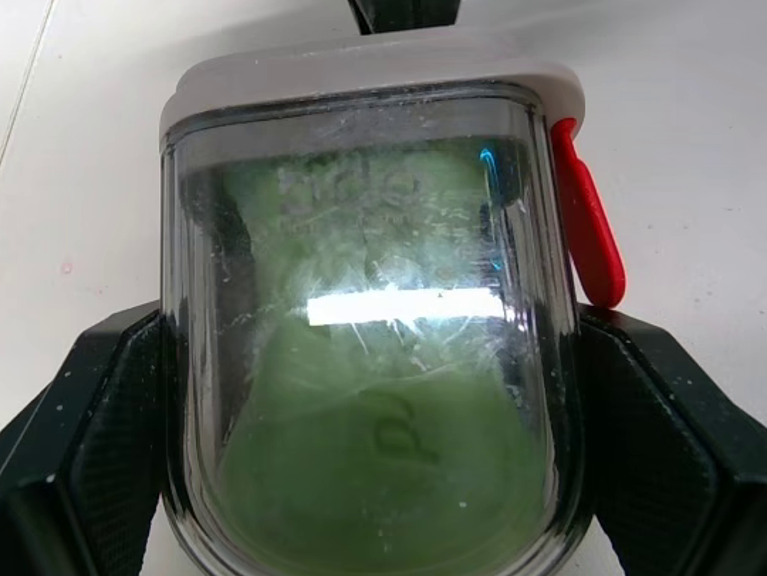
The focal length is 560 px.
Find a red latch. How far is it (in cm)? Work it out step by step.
Pixel: (585, 236)
Edges: (553, 126), (613, 307)
Size in the image = sqrt((613 - 553)^2 + (307 - 126)^2) = 191 px
True size: about 3.0 cm
Distance from the camera = focal length * true size / size in the image = 560 * 3.0 / 191 = 8.8 cm
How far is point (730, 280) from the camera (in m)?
0.110
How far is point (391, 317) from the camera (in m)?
0.077
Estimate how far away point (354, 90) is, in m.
0.083
